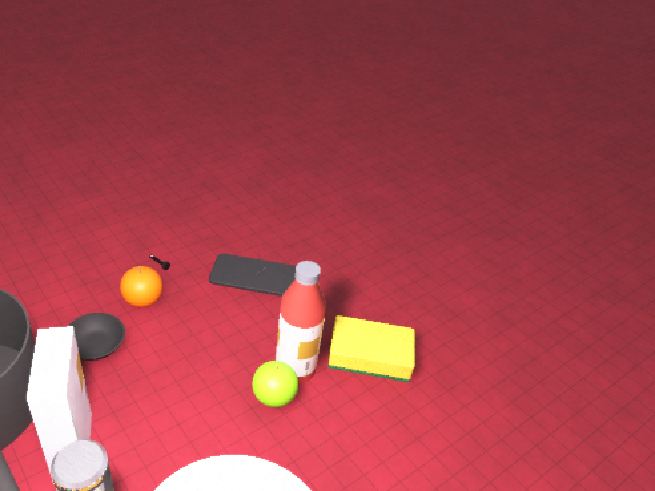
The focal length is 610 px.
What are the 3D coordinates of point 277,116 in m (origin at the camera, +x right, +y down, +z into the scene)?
(-0.118, -0.302, 1.428)

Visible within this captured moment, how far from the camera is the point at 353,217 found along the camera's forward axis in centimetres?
115.1

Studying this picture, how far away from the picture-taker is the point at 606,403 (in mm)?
882

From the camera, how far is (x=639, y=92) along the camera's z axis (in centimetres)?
174.6

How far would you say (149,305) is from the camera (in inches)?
35.34

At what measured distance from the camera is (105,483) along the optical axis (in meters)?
0.57

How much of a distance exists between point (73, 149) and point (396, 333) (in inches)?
30.56

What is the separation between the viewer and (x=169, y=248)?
1.02 metres

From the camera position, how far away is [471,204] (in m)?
1.23

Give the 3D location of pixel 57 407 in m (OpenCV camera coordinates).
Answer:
(-0.272, 0.164, 0.595)

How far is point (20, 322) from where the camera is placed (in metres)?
0.76

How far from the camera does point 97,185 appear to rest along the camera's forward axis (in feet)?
3.73

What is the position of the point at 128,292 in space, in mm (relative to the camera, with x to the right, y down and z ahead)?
(-291, 68, 873)
